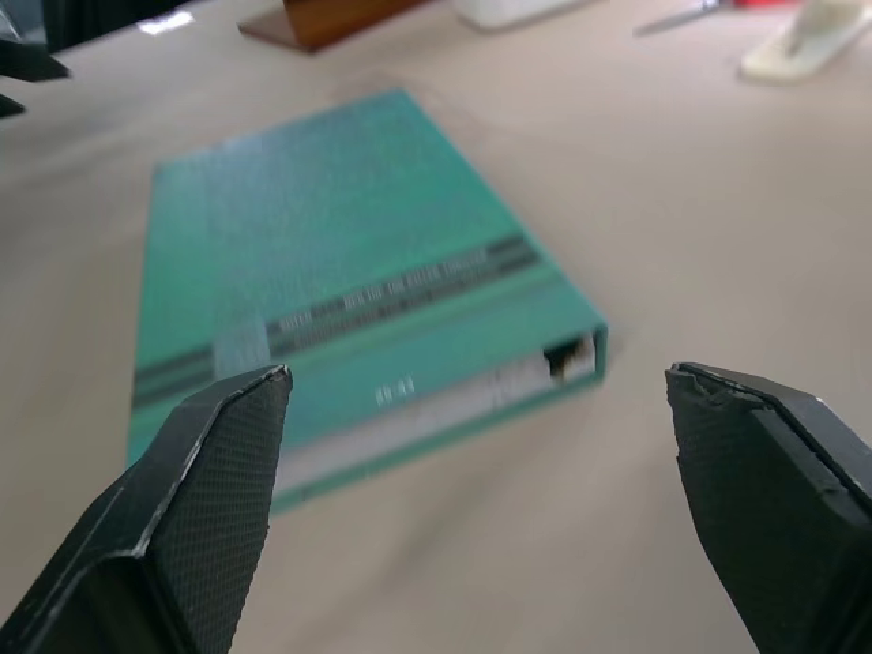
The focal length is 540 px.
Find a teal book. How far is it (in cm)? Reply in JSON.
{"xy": [331, 244], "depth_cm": 23.6}
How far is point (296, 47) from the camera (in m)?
0.522
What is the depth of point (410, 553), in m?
0.160
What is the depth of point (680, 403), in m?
0.096
